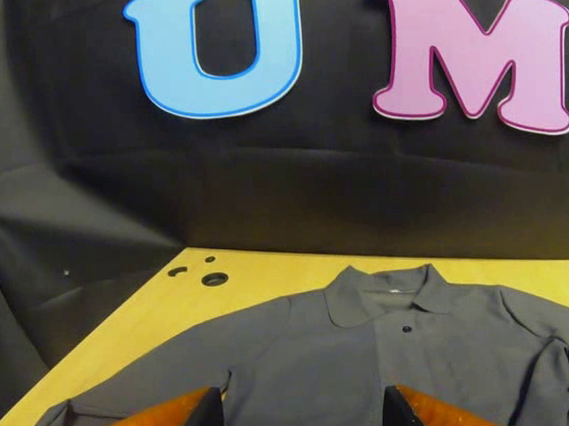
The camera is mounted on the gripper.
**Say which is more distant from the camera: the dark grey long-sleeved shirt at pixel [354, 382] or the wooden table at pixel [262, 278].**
the wooden table

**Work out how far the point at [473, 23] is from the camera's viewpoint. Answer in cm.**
36.0 cm

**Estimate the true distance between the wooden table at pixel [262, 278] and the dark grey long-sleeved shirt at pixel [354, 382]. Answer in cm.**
32.4 cm

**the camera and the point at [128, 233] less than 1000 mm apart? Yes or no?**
yes

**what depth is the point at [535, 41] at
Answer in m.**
0.341 m

